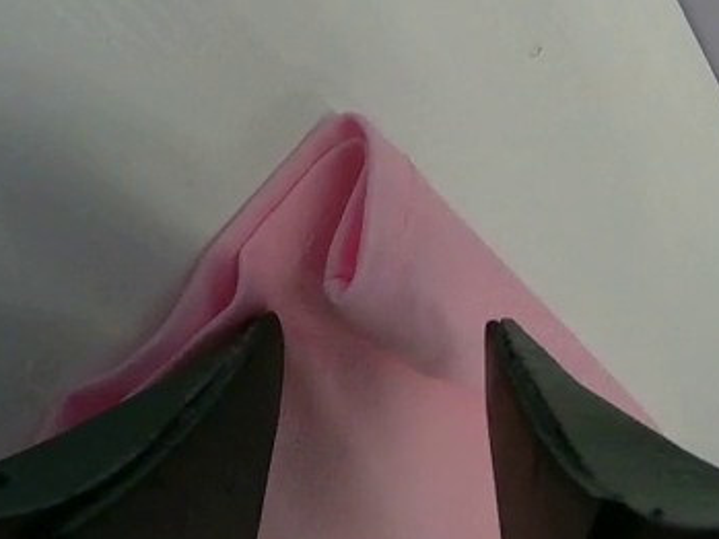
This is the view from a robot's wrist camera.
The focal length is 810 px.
**Which is closer to where the photo was taken from, the spot at pixel (619, 173) or the spot at pixel (334, 38)?**
the spot at pixel (334, 38)

**Which is closer to where the photo was taken from, the spot at pixel (610, 315) or the spot at pixel (194, 219)?**
the spot at pixel (194, 219)

**Which is closer to where the photo was taken from, the spot at pixel (695, 110) or the spot at pixel (23, 173)?**
the spot at pixel (23, 173)

**Estimate the distance from the camera to the spot at pixel (705, 293).**
253 mm

**Calculate the distance from the spot at pixel (194, 219) to the spot at pixel (334, 38).**
45 mm

**how far between the spot at pixel (619, 173) and the spot at pixel (705, 293)**
63 mm

